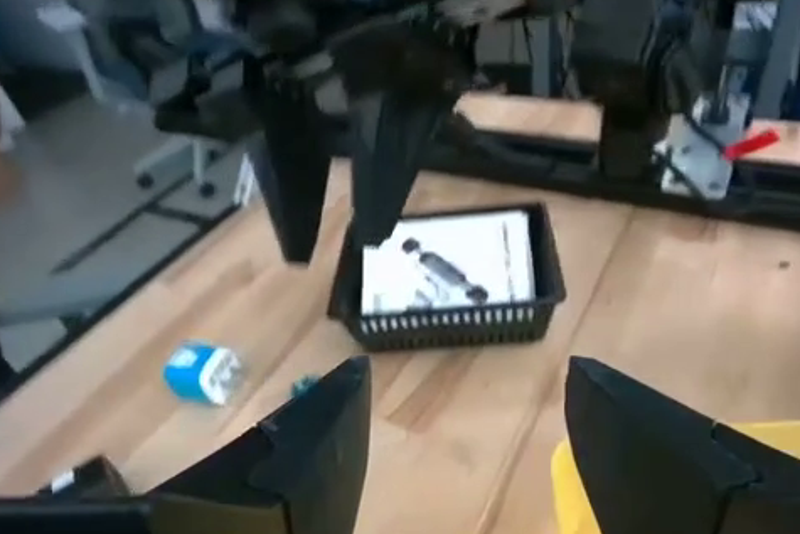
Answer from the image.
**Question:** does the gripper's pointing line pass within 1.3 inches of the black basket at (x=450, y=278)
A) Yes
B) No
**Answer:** B

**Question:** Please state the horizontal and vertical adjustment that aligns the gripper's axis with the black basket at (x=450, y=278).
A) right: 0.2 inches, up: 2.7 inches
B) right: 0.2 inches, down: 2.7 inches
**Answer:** B

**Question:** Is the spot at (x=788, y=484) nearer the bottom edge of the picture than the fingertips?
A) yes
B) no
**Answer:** A

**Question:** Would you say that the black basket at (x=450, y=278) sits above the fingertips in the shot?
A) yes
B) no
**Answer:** A

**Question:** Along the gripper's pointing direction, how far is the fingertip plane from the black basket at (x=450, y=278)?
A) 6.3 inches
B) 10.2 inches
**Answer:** B

